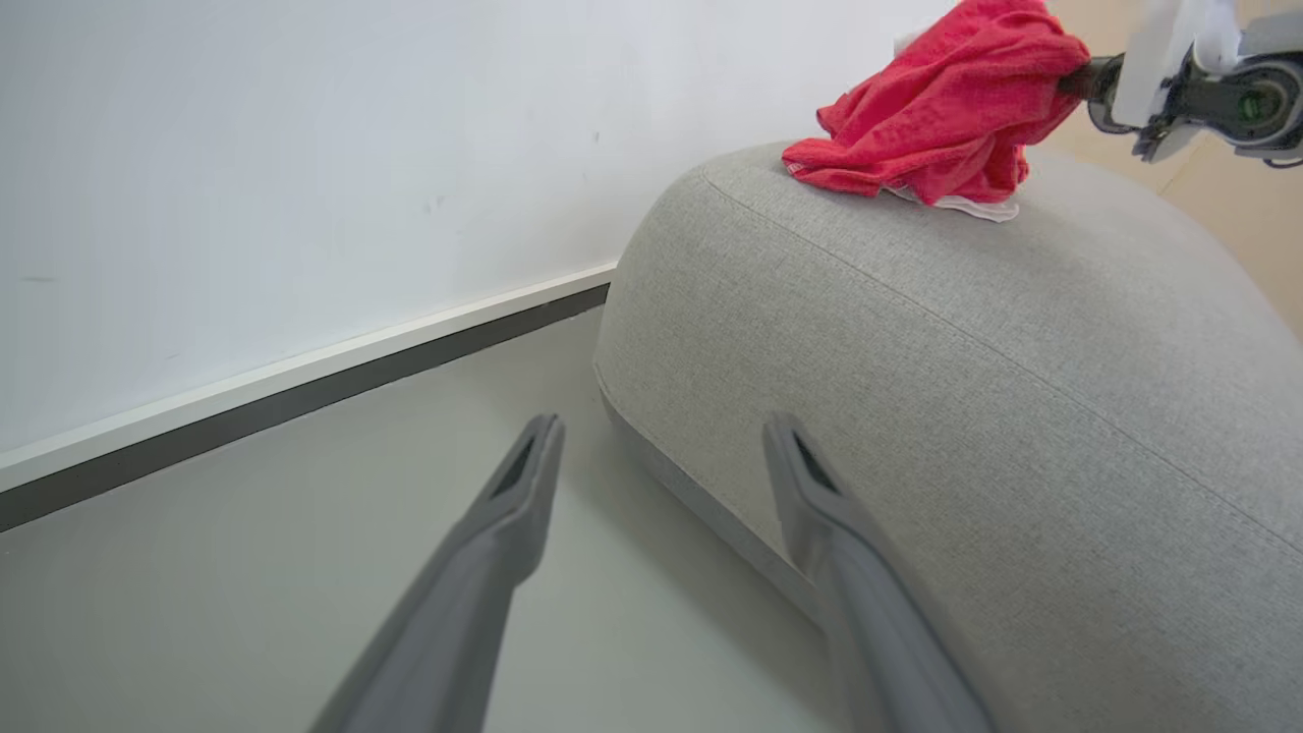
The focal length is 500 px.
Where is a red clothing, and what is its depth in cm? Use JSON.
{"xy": [933, 125], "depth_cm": 30.6}
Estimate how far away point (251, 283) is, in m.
0.40
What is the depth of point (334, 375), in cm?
50.2
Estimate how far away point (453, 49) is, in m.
0.40
